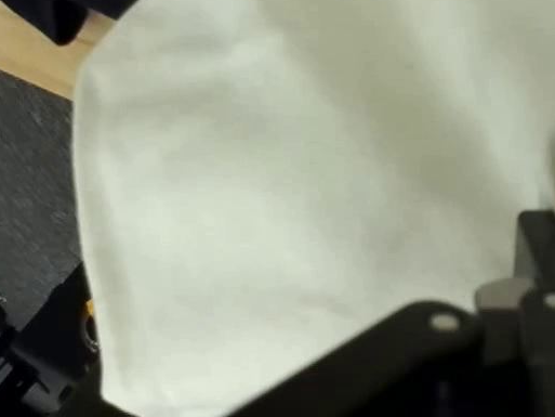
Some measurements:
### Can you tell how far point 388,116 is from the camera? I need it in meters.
0.187

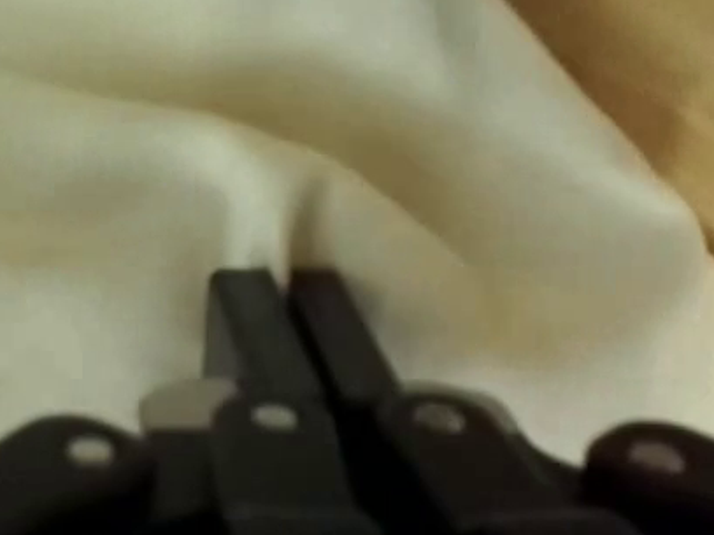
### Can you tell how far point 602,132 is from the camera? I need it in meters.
0.185

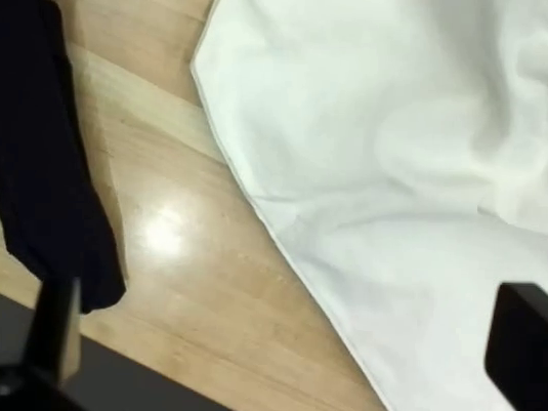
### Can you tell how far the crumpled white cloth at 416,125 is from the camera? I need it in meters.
0.459

